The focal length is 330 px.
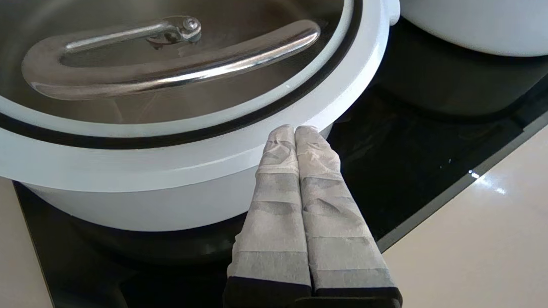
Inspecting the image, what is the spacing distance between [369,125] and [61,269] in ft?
1.01

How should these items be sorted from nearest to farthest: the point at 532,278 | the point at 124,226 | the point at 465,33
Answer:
1. the point at 124,226
2. the point at 532,278
3. the point at 465,33

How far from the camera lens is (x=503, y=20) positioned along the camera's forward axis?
36.4cm

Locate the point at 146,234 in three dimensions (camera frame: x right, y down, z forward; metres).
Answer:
(-0.105, 0.066, 0.264)

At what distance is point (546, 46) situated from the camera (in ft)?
1.31

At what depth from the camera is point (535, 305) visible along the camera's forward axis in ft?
0.90

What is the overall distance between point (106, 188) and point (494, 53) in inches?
17.77

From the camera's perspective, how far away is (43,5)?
12.58 inches

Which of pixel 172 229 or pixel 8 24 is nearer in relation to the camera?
pixel 172 229

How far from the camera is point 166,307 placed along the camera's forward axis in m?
0.24

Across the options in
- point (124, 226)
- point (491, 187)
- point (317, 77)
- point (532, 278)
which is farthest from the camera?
point (491, 187)

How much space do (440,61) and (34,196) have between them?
1.517 feet

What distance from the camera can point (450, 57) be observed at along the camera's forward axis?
0.42m

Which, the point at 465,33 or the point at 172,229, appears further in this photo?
the point at 465,33

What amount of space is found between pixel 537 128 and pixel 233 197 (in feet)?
1.20

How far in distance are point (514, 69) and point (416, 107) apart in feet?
0.55

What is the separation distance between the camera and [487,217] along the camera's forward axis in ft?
1.02

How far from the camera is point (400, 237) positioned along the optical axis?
0.949ft

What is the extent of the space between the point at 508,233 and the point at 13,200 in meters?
0.44

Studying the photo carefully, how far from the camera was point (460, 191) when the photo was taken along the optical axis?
0.32 metres

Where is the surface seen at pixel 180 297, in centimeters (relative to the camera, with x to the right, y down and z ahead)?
(-7.1, 10.9, 24.3)

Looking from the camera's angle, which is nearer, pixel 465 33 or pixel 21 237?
pixel 21 237

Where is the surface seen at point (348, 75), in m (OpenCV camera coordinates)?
(0.045, -0.048, 0.200)
